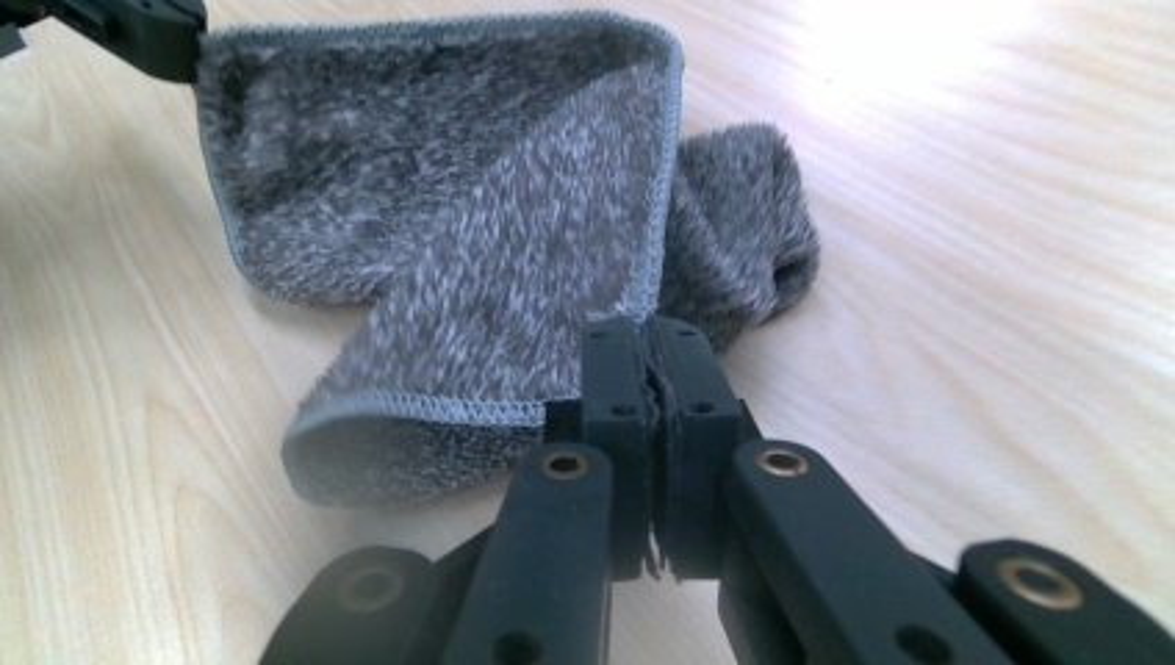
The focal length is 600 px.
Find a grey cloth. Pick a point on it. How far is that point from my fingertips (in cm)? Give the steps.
Where the fingertips would meet: pixel (634, 367), depth ~ 11.2 cm
Grey cloth: pixel (389, 117), depth ~ 20.9 cm
Forward = object depth - fingertip depth = 20.9 - 11.2 = 9.7 cm
Right of the fingertips ~ -7.7 cm
Down from the fingertips ~ -8.1 cm
Total distance = sqrt(forward**2 + right**2 + down**2) = sqrt(9.7**2 + (-7.7)**2 + (-8.1)**2) = 14.8 cm
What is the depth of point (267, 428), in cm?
19.2
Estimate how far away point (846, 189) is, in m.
0.210
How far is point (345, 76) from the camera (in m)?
0.202
